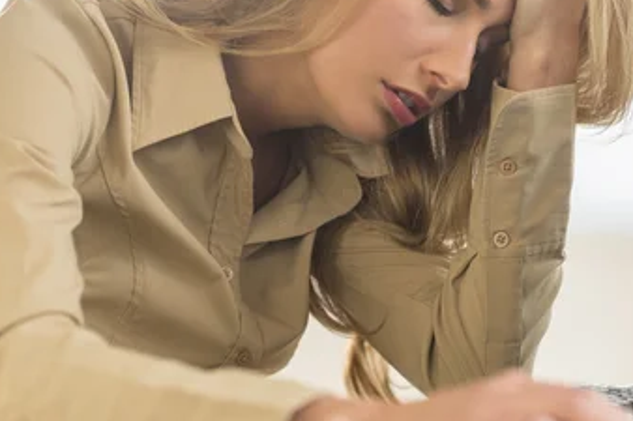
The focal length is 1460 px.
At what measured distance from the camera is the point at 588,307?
12.7ft

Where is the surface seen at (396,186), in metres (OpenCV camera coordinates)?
(0.09, -0.03, 1.71)

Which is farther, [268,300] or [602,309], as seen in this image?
[602,309]

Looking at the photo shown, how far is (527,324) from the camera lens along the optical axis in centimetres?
164

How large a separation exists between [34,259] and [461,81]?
634 millimetres

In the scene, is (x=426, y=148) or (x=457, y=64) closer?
(x=457, y=64)

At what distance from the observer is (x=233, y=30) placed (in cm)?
142

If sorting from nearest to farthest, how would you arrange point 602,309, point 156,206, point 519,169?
point 156,206, point 519,169, point 602,309

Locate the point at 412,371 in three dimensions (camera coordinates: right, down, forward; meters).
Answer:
(0.11, 0.19, 1.70)

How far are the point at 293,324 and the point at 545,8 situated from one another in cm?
44

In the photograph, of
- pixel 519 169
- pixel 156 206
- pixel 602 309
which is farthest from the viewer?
pixel 602 309

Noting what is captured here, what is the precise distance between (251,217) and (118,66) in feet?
1.01

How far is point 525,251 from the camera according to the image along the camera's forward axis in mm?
1613

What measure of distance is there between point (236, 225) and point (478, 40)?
1.04 ft

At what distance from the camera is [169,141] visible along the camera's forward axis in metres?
1.38

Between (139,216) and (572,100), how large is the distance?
524 mm

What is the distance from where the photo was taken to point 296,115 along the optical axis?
158 centimetres

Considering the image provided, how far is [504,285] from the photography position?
1615mm

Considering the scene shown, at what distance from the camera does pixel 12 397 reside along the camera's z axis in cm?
87

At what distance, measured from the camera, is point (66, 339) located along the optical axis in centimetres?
88

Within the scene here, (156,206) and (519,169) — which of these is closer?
(156,206)

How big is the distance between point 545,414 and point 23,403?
0.32 metres

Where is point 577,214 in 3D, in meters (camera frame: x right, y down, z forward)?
(0.70, 0.01, 3.90)
